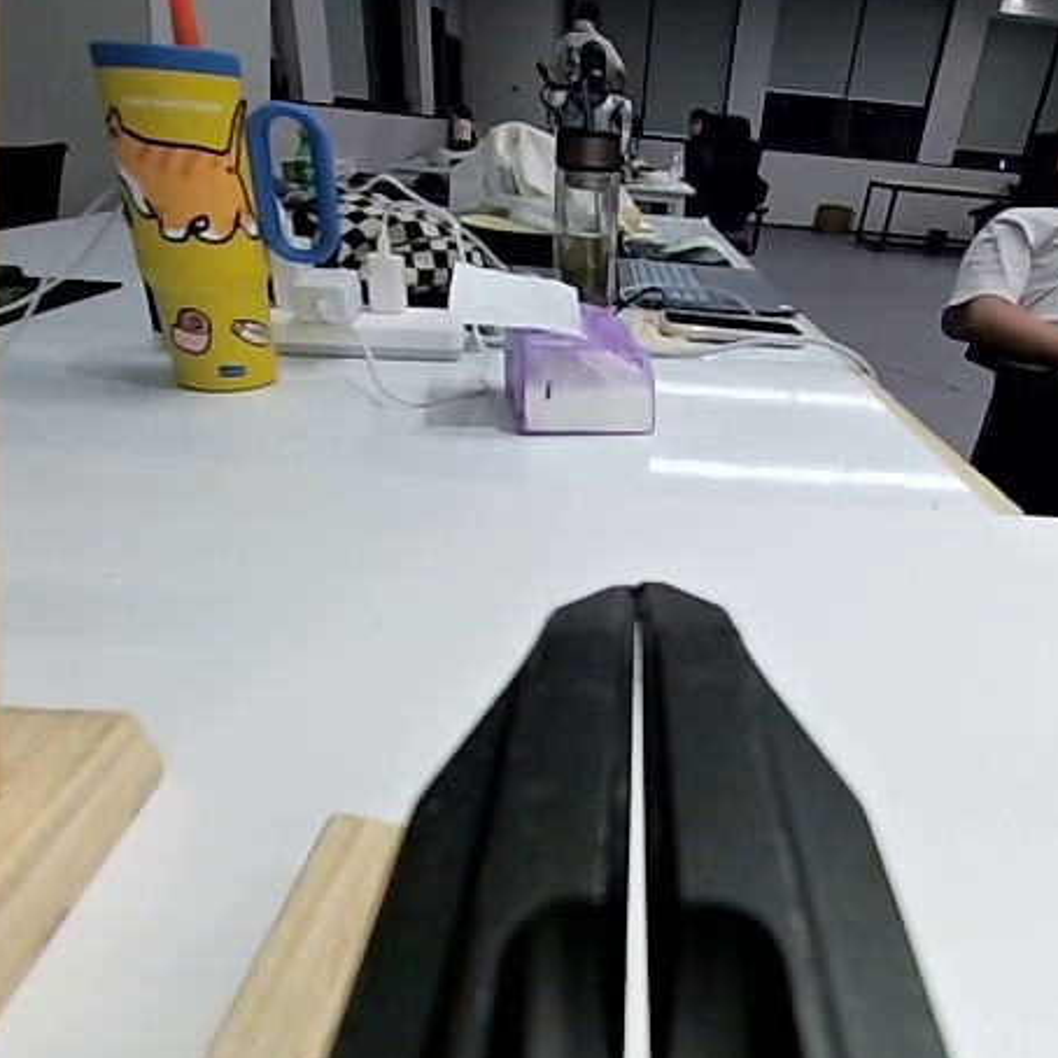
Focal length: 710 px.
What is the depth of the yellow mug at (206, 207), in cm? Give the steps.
Actual size ≈ 12.9 cm
Endpoints: (132, 225), (334, 178)
Apparent size = √((334 - 132)² + (225 - 178)²) = 207 px
Distance = focal length × actual size / apparent size = 710 × 12.9 / 207 = 44.2 cm
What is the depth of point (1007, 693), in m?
0.27
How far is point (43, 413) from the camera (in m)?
0.45
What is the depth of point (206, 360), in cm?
49.6
